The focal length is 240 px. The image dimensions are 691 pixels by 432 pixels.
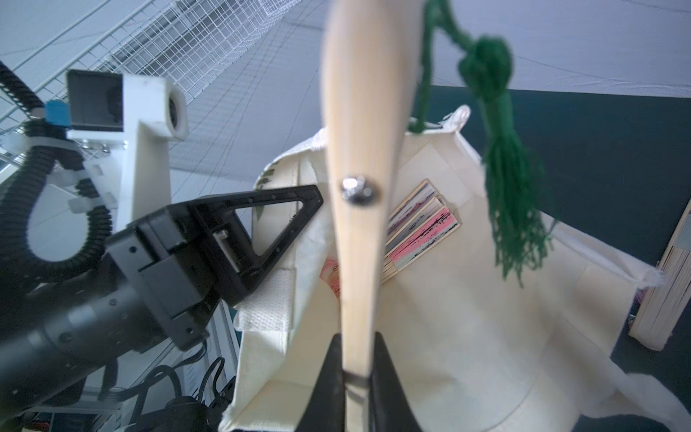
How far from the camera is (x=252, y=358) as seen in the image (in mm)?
152

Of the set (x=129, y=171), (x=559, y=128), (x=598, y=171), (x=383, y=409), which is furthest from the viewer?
(x=559, y=128)

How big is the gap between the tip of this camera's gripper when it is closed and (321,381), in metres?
0.025

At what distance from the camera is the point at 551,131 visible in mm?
417

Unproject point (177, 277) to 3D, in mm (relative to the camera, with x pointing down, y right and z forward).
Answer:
(29, -81, 116)

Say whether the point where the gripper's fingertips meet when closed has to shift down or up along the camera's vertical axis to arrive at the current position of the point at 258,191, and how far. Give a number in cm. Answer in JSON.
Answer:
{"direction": "up", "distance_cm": 6.4}

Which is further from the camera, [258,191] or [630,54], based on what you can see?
[630,54]

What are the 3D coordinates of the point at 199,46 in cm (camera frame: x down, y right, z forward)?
(-26.5, -25.3, 41.3)

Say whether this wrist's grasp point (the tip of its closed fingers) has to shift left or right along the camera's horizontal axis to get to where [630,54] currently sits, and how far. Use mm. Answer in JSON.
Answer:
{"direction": "right", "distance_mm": 429}

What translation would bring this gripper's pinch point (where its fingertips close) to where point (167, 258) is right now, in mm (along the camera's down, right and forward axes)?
(-31, -86, 20)

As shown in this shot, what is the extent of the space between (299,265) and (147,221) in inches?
3.39

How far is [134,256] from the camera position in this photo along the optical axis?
11.1cm

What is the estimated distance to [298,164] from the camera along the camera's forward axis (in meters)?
0.165

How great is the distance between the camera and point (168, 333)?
11.9 cm

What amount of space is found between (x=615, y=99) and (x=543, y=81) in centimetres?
11.8

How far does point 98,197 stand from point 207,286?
0.255ft

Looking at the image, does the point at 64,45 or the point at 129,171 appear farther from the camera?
the point at 64,45

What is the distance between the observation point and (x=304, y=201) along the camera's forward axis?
165 mm

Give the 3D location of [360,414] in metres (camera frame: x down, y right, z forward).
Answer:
(0.050, 0.003, 0.064)

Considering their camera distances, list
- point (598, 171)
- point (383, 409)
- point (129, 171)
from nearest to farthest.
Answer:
1. point (383, 409)
2. point (129, 171)
3. point (598, 171)

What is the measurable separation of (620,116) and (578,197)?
6.55 inches

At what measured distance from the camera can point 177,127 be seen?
0.482 ft

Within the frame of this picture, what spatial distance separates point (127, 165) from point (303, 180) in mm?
96

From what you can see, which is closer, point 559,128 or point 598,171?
point 598,171

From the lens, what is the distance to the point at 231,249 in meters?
0.151

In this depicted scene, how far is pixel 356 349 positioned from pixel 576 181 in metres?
0.439

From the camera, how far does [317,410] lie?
62 millimetres
